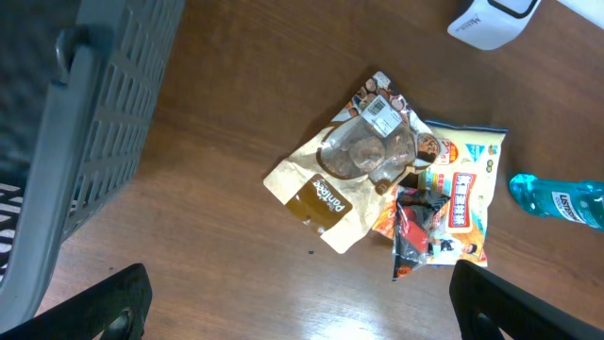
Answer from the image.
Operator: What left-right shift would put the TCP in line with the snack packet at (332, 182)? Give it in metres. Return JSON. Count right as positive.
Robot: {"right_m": 0.039}
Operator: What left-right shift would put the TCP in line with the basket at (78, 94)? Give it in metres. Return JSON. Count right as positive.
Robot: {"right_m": -0.103}
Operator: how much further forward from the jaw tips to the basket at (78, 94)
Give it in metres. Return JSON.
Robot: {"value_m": 0.070}
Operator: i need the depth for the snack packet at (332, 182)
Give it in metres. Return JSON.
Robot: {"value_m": 0.417}
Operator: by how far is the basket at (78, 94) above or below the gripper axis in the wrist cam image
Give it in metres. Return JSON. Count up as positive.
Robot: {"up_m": 0.042}
